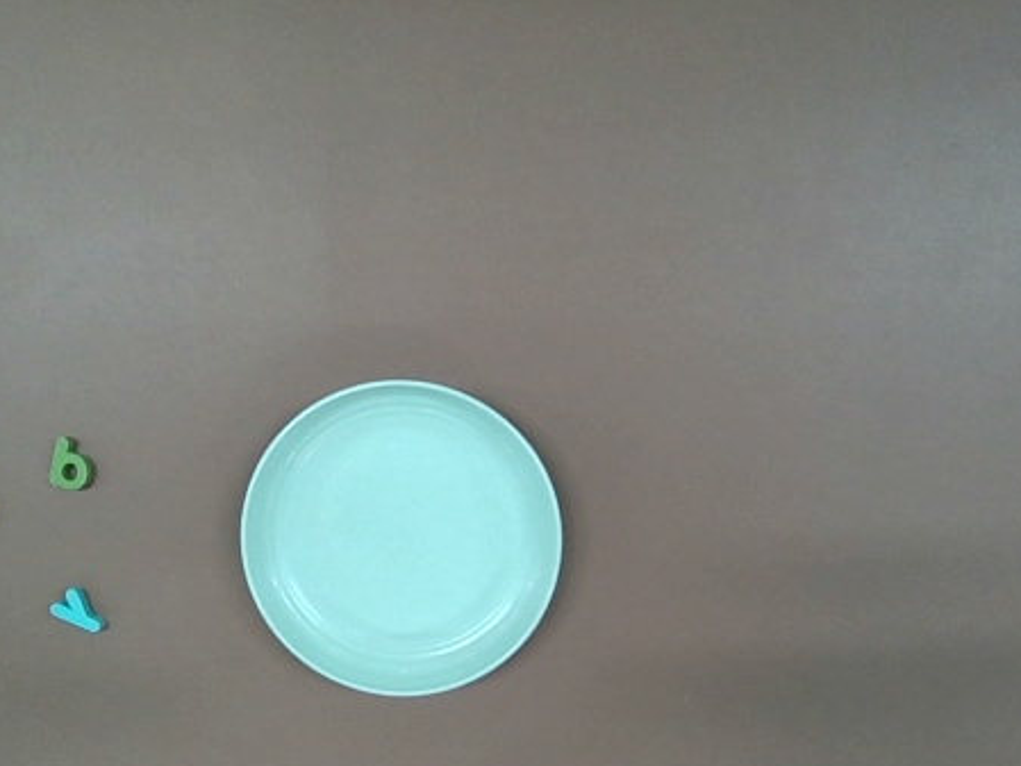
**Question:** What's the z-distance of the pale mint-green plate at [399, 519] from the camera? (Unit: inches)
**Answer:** Maybe 22.1 in.

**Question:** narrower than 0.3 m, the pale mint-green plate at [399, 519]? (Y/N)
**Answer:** Y

